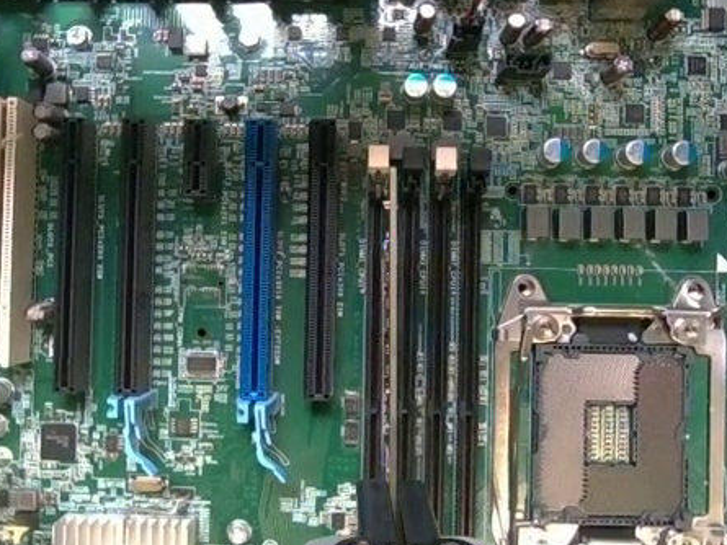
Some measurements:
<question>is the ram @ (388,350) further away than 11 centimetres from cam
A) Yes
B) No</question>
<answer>A)</answer>
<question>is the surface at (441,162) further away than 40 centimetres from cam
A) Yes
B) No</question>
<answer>B)</answer>
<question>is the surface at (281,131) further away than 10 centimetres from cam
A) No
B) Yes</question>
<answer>B)</answer>
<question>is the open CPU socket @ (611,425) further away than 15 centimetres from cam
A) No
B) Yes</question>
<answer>B)</answer>
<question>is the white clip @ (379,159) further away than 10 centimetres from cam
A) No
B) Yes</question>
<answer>B)</answer>
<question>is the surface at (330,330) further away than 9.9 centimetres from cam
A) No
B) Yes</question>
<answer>B)</answer>
